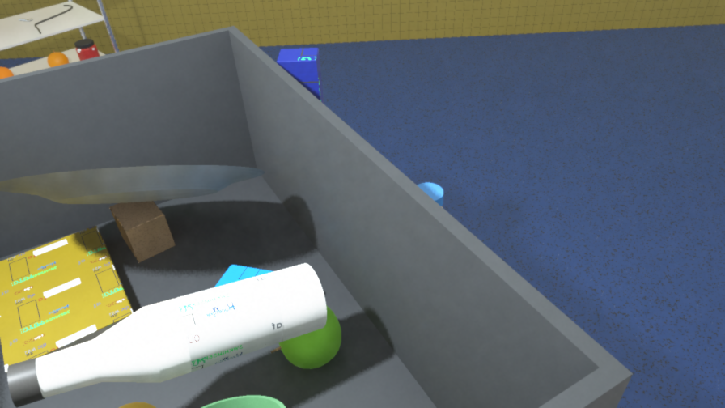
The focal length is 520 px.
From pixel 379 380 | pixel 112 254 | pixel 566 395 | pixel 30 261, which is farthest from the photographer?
pixel 112 254

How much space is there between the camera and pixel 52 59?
1930mm

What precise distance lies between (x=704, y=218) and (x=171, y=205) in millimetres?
1695

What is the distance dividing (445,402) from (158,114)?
493 millimetres

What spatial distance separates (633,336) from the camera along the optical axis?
136.7cm

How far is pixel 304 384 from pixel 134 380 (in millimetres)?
169

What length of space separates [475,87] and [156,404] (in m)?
2.273

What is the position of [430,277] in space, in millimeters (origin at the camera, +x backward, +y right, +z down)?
(-399, 52, 56)

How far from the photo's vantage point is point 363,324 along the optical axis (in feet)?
1.842

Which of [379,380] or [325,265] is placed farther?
[325,265]

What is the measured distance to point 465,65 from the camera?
270.0 cm

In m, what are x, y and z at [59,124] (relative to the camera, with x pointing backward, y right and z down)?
(-0.619, -0.360, -0.095)

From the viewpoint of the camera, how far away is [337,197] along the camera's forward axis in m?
0.520

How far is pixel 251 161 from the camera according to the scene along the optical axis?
783mm

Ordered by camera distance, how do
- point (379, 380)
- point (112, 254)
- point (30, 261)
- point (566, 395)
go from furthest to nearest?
point (112, 254) → point (30, 261) → point (379, 380) → point (566, 395)

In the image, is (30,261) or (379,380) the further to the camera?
(30,261)

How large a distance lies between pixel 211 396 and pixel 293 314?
0.479ft

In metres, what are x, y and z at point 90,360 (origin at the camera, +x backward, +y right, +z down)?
(-0.378, -0.197, 0.113)

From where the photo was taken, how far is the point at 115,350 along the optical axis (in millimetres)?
381

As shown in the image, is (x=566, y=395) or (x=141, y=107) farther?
(x=141, y=107)

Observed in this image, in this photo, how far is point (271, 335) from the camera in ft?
1.403

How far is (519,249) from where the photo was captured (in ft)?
5.364

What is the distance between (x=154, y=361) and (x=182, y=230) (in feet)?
1.092
